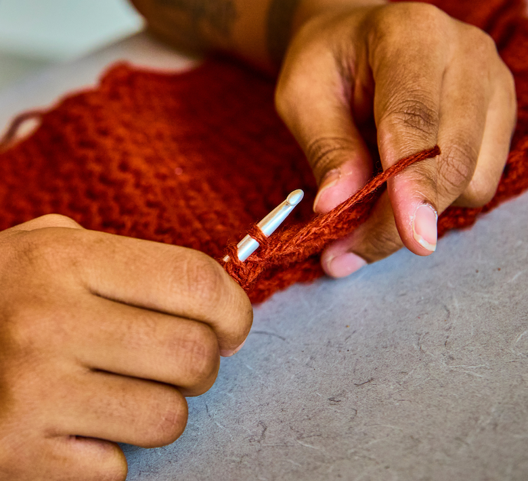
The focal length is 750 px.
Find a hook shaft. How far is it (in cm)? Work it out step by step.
Location: (268, 224)
Edges: (226, 262), (302, 191)
Apparent span = √((302 - 226)² + (262 - 191)²) = 104 px
True span ≈ 3.2 cm
Distance from the camera = focal length · true span / apparent span = 750 · 3.2 / 104 = 23.1 cm
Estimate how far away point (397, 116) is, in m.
0.241
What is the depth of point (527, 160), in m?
0.275
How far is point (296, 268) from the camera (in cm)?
26.5
